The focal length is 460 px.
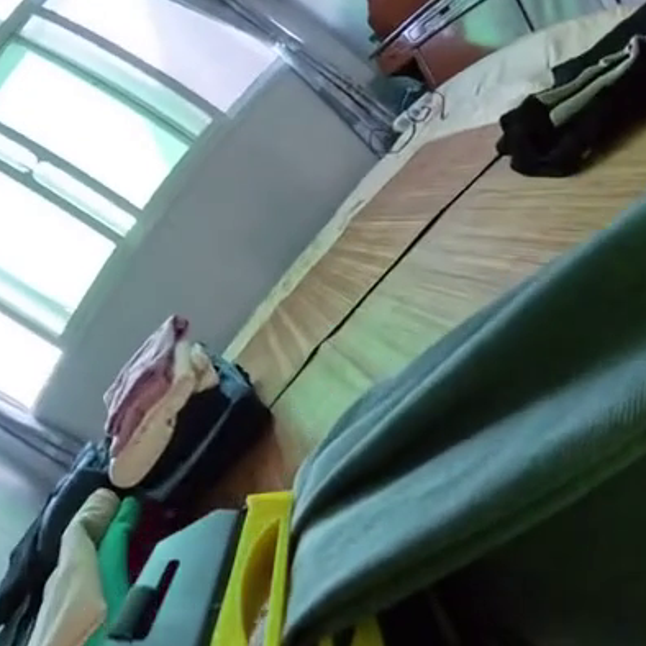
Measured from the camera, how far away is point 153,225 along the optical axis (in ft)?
8.708

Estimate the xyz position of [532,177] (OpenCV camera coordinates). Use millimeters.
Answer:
(393, -304, 868)

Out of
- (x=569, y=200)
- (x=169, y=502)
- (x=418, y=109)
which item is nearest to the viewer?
(x=569, y=200)

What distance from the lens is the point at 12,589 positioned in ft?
2.868

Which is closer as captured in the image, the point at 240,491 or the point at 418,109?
the point at 240,491

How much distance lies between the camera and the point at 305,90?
106.70 inches

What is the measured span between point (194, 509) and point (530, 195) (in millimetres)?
965

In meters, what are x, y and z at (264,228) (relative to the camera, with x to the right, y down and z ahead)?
(-0.324, -0.554, 2.731)

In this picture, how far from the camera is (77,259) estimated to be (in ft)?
8.802

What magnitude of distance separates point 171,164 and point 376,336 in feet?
7.657

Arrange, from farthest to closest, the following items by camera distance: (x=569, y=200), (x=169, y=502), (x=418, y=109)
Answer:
1. (x=418, y=109)
2. (x=169, y=502)
3. (x=569, y=200)

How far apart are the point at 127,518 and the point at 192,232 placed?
2083mm

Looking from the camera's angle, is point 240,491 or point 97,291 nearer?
point 240,491

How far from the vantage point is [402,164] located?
5.778ft

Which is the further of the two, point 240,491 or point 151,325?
point 151,325

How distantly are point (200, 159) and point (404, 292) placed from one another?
2117mm

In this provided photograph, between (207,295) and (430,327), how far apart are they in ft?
6.990

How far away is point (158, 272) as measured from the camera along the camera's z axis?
2.671 metres

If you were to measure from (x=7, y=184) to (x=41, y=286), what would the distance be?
0.698 meters

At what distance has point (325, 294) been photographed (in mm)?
1386

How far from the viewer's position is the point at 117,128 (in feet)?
8.750

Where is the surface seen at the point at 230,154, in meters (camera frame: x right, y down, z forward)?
(-0.505, -0.996, 2.679)

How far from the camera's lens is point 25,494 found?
7.693ft
